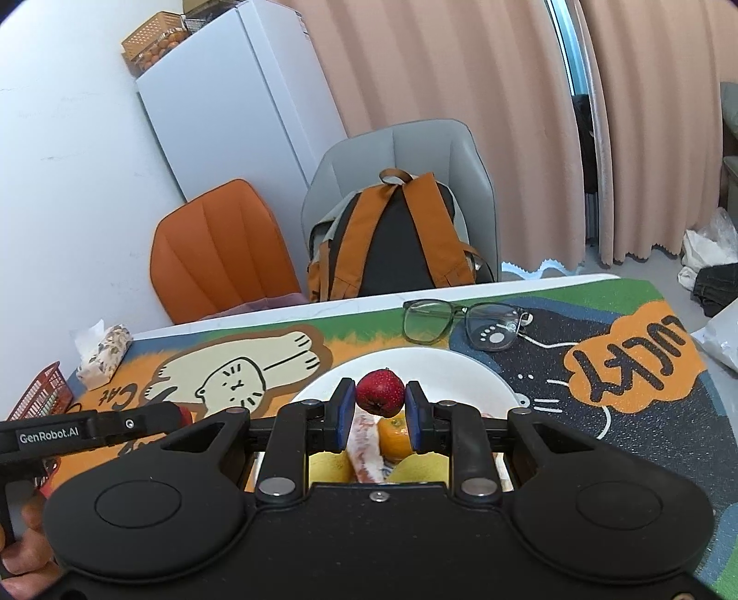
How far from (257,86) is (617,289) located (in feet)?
3.372

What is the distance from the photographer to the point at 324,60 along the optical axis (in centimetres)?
113.5

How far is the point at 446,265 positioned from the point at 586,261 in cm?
125.4

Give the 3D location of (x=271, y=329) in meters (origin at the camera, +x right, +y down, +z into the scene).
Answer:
(-0.154, 0.037, 0.476)

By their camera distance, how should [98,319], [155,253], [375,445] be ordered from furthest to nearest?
[155,253] → [98,319] → [375,445]

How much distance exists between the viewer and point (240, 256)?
103.5cm

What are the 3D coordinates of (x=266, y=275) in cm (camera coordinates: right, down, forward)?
(-35.4, -8.9, 104.4)

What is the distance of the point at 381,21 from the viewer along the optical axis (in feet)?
3.294

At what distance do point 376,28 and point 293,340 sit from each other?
4.166 ft

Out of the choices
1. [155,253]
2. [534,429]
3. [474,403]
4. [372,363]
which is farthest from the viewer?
[155,253]

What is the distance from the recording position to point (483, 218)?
24.52 inches

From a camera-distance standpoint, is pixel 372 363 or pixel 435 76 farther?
pixel 435 76

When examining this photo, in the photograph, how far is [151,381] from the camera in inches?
18.43

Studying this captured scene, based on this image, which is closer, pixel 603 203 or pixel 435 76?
pixel 435 76

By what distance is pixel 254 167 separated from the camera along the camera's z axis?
3.239 ft

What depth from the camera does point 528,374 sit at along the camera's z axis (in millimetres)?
285

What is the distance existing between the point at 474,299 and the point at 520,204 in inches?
45.83

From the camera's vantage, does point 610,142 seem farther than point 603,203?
No

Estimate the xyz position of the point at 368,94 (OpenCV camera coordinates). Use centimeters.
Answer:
(-4.4, -85.3, 121.6)

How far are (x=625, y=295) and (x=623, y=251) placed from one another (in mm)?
1415

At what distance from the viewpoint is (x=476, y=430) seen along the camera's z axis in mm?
81

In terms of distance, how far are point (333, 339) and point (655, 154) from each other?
1.558 meters

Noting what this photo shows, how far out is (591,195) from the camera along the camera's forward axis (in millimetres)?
1314
